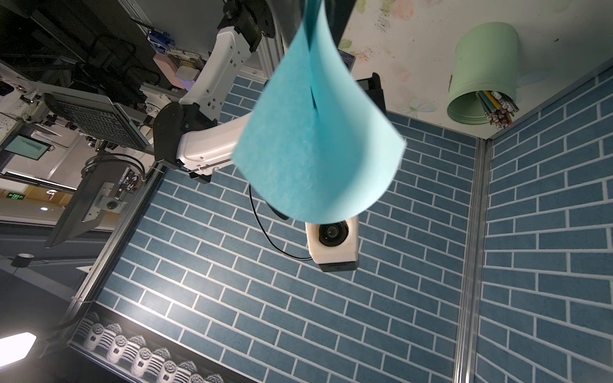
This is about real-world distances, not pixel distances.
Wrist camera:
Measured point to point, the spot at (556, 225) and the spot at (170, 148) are 76.0 cm apart.
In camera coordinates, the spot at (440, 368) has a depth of 55.2 cm.
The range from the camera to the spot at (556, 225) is 44.4 cm.
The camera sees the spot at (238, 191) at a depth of 69.4 cm.
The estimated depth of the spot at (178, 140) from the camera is 36.3 cm.
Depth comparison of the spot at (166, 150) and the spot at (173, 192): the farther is the spot at (173, 192).
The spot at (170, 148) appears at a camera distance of 35.4 cm.
